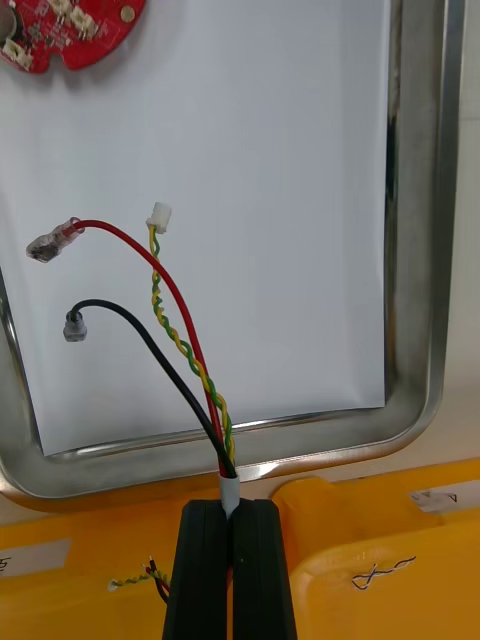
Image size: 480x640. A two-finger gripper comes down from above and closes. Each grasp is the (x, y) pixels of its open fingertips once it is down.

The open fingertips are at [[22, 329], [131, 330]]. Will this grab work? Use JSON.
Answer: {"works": true}

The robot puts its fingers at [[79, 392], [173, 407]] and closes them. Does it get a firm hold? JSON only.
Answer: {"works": false, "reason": "misses"}

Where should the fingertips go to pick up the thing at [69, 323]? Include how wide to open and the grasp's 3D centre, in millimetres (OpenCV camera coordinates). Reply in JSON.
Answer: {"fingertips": [[47, 314], [109, 323]], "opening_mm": 32, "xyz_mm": [-82, 0, 213]}

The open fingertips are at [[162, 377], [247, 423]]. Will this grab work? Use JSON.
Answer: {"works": true}

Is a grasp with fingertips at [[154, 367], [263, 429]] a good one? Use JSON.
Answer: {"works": true}

